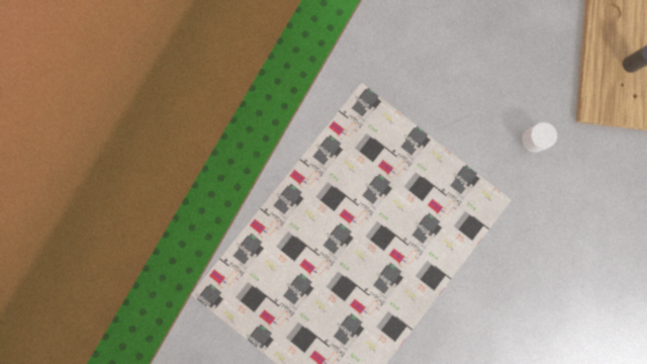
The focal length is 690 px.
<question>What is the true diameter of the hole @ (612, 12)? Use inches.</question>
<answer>0.8in.</answer>
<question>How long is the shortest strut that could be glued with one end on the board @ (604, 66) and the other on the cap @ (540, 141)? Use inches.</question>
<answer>1.5in.</answer>
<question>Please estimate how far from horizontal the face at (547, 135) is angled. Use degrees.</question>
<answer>0 degrees.</answer>
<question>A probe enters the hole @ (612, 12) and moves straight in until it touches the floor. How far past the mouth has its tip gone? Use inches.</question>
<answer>0.2in.</answer>
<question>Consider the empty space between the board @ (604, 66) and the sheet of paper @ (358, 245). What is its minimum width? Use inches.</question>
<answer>4.5in.</answer>
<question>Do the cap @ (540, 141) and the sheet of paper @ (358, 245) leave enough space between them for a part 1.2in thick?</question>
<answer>Yep.</answer>
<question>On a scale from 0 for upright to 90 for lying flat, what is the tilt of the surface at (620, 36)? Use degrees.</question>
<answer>90 degrees.</answer>
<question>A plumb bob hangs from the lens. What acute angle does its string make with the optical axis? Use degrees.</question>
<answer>6 degrees.</answer>
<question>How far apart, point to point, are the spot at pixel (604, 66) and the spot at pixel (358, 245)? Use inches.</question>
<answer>13.3in.</answer>
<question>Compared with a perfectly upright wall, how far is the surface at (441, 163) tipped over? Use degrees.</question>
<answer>90 degrees.</answer>
